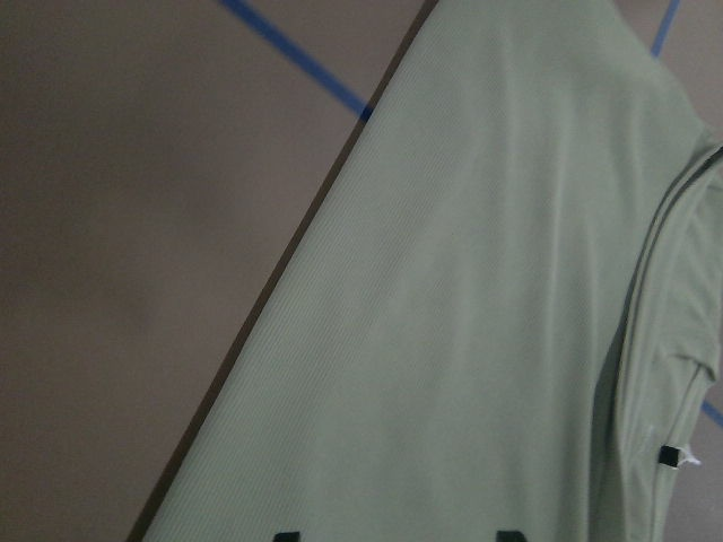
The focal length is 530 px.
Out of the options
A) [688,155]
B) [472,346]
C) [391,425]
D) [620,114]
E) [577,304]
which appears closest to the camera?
[391,425]

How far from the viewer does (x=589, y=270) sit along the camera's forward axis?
1.060ft

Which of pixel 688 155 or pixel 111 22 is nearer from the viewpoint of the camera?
pixel 111 22

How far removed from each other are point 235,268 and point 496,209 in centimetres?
14.8

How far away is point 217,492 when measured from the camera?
22.4 centimetres

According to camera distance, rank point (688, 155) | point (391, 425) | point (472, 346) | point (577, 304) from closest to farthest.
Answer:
point (391, 425)
point (472, 346)
point (577, 304)
point (688, 155)

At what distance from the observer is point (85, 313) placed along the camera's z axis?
203 mm

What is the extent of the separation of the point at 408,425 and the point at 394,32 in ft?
0.655

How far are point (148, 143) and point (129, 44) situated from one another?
41 mm

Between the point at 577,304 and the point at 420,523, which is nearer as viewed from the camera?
the point at 420,523

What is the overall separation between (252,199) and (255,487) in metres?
0.127

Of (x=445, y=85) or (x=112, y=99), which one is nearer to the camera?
(x=112, y=99)

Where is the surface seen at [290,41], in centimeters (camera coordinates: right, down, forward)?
(-3.3, -10.8, 24.3)

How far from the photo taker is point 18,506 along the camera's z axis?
193 mm

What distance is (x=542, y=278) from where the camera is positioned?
30.6cm

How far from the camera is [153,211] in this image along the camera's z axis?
0.703ft

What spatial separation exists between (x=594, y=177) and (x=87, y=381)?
300mm

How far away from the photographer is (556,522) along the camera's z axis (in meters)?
0.302

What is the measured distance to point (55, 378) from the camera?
0.652 ft

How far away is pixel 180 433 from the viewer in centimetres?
21.7

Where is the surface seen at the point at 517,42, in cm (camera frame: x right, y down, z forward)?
(9.0, -13.3, 30.2)

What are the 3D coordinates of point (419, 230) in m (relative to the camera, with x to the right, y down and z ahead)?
(0.029, -0.022, 0.269)

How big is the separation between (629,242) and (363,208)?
0.633ft
